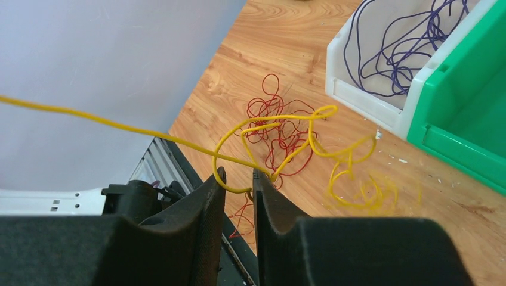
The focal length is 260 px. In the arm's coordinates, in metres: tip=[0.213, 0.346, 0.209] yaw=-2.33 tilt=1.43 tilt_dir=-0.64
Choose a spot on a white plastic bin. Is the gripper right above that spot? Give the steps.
White plastic bin: pixel (389, 111)
Going straight down, the gripper lands at: (363, 227)
Offset right in the image ~ 0.064 m
Offset up in the image ~ 0.098 m
Image right, in the arm's axes = (cos(yaw), sin(yaw)) = (cos(-2.33), sin(-2.33)) = (-0.688, -0.725)
Image up, in the arm's axes = (-sin(yaw), cos(yaw)) = (0.725, -0.688)
Move = offset right * image right + offset up * image up = 0.064 * (-0.688, -0.725) + 0.098 * (0.725, -0.688) = (0.027, -0.114) m
Goal = tip + move = (0.213, 0.346) + (0.027, -0.114) = (0.240, 0.232) m
Length of the move = sqrt(0.027**2 + (-0.114)**2) = 0.117 m
Lined up (within 0.02 m)? 0.117 >= 0.02, so no
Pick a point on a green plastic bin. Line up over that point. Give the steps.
Green plastic bin: pixel (457, 108)
Going straight down, the gripper lands at: (363, 227)
Offset right in the image ~ 0.118 m
Offset up in the image ~ 0.092 m
Image right, in the arm's axes = (cos(yaw), sin(yaw)) = (cos(-2.33), sin(-2.33)) = (-0.688, -0.725)
Image up, in the arm's axes = (-sin(yaw), cos(yaw)) = (0.725, -0.688)
Move = offset right * image right + offset up * image up = 0.118 * (-0.688, -0.725) + 0.092 * (0.725, -0.688) = (-0.014, -0.149) m
Goal = tip + move = (0.213, 0.346) + (-0.014, -0.149) = (0.199, 0.197) m
Length of the move = sqrt((-0.014)**2 + (-0.149)**2) = 0.150 m
Lined up before the move (within 0.02 m)? 0.150 >= 0.02, so no
